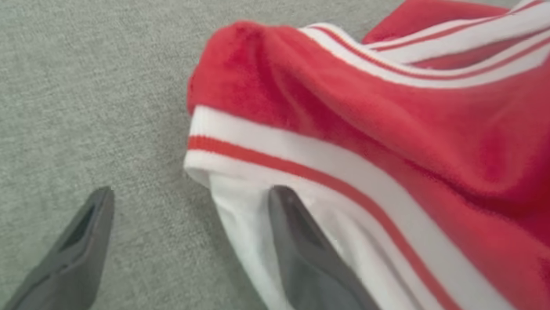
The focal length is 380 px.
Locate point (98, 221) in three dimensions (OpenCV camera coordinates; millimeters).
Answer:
(-42, 16, 84)

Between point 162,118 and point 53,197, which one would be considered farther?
point 162,118

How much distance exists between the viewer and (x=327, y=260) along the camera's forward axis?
3.18 inches

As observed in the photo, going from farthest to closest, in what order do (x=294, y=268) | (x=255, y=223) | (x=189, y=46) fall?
1. (x=189, y=46)
2. (x=255, y=223)
3. (x=294, y=268)

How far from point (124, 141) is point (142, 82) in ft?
0.088

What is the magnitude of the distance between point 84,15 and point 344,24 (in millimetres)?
116

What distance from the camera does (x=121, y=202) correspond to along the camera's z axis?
98 millimetres

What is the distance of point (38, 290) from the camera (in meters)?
0.063

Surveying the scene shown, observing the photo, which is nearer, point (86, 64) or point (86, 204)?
point (86, 204)

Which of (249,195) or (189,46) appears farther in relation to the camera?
(189,46)

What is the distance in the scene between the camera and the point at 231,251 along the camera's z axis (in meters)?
0.102

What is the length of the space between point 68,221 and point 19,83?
0.054 m

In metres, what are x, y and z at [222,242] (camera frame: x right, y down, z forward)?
(-0.014, 0.024, 0.103)

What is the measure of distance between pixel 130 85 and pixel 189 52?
30mm

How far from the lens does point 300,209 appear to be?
0.310 feet

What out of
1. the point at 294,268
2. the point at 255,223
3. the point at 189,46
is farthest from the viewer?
the point at 189,46

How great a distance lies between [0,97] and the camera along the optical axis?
103 mm

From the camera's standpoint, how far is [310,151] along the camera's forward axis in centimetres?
11.4

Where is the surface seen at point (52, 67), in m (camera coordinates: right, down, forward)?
(-0.074, -0.030, 0.117)

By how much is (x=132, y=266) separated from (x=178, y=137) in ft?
0.146

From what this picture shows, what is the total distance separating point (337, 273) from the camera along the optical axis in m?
0.078

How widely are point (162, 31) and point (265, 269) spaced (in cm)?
10.2

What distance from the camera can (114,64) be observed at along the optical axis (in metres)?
0.127
